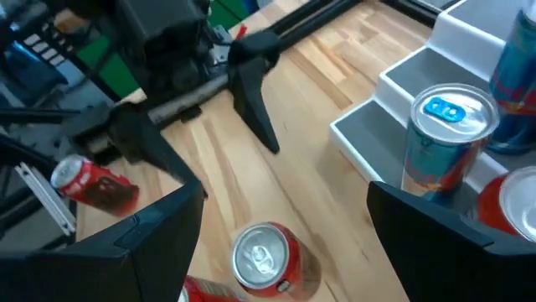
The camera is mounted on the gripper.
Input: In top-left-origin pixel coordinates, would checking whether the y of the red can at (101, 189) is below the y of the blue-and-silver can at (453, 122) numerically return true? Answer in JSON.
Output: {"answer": "no"}
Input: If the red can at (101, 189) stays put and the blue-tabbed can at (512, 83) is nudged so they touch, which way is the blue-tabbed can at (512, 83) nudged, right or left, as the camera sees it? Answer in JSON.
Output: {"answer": "left"}
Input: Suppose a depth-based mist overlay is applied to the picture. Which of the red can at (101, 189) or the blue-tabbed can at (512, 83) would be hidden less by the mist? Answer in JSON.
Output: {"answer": "the blue-tabbed can"}
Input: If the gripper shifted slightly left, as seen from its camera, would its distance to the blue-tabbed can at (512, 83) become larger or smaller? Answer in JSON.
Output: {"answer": "larger"}
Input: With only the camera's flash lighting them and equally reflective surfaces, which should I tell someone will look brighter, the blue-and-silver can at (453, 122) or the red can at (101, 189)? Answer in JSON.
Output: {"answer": "the blue-and-silver can"}
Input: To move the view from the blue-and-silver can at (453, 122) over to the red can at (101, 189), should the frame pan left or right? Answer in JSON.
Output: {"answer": "left"}
